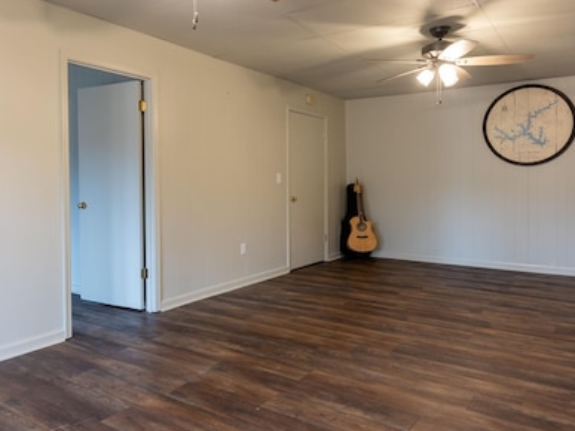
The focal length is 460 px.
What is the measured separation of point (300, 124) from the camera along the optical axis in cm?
570

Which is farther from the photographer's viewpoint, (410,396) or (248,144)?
(248,144)

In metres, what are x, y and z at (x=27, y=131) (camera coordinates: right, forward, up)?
(-1.71, 2.93, 0.55)

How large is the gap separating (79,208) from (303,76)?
276 centimetres

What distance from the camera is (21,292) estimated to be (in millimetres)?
2981

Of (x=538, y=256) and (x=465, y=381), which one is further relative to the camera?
(x=538, y=256)

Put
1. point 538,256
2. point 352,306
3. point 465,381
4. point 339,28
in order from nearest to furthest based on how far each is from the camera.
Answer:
point 465,381
point 339,28
point 352,306
point 538,256

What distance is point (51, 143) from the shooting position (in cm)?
306

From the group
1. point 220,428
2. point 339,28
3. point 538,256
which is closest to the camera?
point 220,428

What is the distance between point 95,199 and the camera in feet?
13.7

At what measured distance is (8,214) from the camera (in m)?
2.87

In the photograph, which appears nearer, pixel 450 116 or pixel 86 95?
pixel 86 95

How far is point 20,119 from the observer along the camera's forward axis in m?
2.89

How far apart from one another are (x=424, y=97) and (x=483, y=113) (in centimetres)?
78

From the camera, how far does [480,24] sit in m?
3.46

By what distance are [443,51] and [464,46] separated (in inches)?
9.1

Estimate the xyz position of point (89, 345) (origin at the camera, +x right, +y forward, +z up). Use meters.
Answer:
(-1.37, 3.17, -0.89)

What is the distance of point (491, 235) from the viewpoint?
5859 mm

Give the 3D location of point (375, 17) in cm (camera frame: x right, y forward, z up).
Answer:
(63, 327, 143)

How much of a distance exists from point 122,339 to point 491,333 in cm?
267

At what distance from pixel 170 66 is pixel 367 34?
170cm

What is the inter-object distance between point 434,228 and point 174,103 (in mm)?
3885

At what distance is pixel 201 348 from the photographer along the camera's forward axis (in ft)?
10.2
